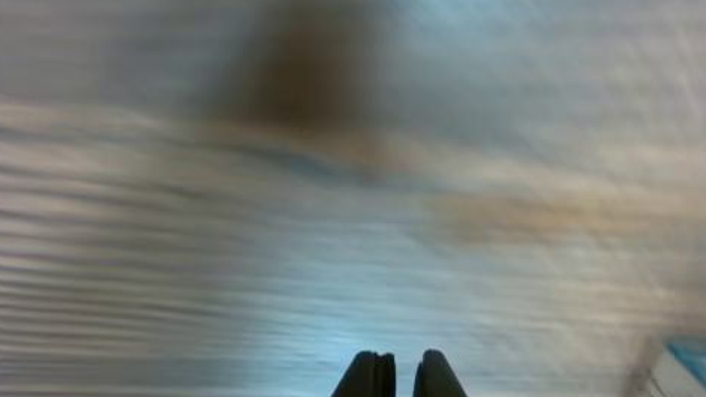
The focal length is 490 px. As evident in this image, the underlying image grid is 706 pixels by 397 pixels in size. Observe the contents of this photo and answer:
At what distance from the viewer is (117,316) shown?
0.450 ft

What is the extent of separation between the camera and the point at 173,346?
0.141 meters

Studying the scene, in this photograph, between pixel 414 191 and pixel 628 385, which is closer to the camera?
pixel 414 191

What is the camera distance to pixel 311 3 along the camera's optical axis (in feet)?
0.366

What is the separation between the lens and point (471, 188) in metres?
0.126

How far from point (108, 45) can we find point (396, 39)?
6.6cm

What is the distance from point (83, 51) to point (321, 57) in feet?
0.176

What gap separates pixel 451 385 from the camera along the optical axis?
75mm

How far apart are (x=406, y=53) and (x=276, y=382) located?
0.100 metres

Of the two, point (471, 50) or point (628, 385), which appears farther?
point (628, 385)

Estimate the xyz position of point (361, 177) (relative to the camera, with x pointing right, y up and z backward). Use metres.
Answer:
(0.003, 0.005, -0.125)

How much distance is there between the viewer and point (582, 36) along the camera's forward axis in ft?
0.373

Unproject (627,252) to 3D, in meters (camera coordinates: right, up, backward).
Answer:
(0.078, -0.015, -0.133)

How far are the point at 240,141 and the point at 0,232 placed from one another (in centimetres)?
6.6

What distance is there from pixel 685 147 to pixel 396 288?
86mm

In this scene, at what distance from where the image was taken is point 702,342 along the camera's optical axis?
0.469 ft

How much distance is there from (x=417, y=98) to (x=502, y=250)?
0.049m

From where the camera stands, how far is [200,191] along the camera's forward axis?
12.6 centimetres

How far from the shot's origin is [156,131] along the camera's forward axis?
0.397 feet

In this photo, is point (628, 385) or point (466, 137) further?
point (628, 385)

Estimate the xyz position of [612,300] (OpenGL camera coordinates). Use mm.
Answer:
(77, -30, -138)
